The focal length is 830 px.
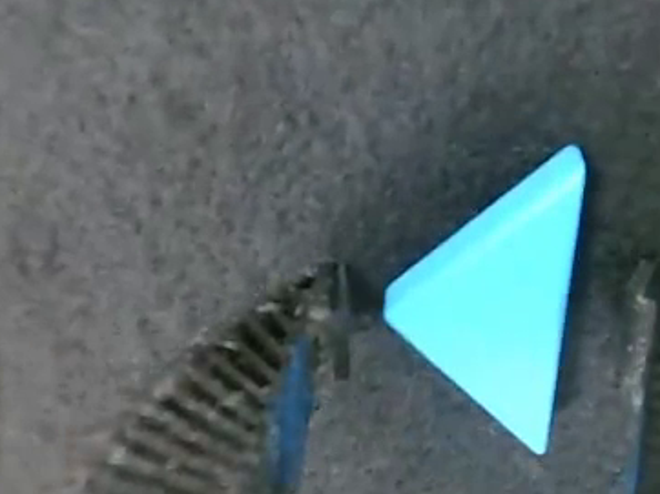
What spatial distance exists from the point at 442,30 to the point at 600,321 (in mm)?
51

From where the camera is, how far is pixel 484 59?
0.338 feet

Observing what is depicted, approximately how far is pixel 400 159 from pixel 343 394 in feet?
0.138

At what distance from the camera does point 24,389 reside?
0.456 feet

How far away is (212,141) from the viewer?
0.113 metres

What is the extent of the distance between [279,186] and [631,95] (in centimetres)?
4.9

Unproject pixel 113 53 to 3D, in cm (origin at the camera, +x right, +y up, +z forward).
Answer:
(-2.8, 2.5, 10.8)

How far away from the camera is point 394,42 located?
0.103 m

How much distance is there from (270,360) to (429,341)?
0.026m

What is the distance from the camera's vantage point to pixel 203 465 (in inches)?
3.67

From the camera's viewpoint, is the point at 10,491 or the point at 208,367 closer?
the point at 208,367

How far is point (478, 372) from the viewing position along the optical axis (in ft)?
0.402

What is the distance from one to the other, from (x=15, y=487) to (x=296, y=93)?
0.089 metres

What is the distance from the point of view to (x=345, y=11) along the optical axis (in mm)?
102

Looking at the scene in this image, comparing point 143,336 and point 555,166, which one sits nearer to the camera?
point 555,166

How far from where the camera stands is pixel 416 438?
0.447 ft

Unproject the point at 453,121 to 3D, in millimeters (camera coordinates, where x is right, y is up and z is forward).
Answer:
(16, 17, 108)

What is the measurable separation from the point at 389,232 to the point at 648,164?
1.44 inches

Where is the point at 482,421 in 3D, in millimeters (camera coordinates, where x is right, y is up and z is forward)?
(24, -28, 134)

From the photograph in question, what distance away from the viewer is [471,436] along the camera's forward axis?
0.444 ft

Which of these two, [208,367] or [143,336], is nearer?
[208,367]
